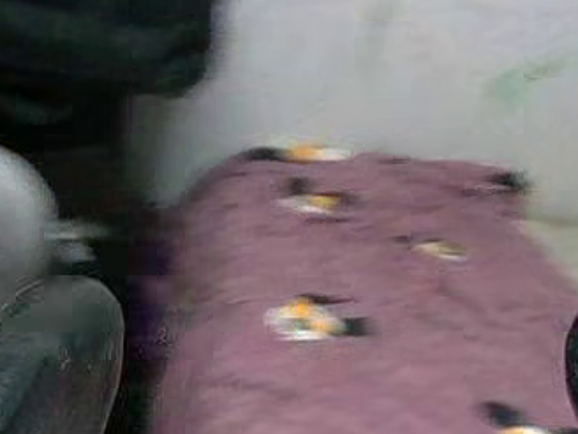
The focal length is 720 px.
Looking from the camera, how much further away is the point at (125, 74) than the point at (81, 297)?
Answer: 88.3 cm behind.
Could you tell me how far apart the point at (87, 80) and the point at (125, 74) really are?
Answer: Just about 5.2 cm.
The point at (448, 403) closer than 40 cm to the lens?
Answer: nope
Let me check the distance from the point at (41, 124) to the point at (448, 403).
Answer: roughly 64.5 cm
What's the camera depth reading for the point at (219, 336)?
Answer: Somewhere near 86.3 cm.
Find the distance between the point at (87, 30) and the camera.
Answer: Roughly 94.8 cm from the viewpoint.
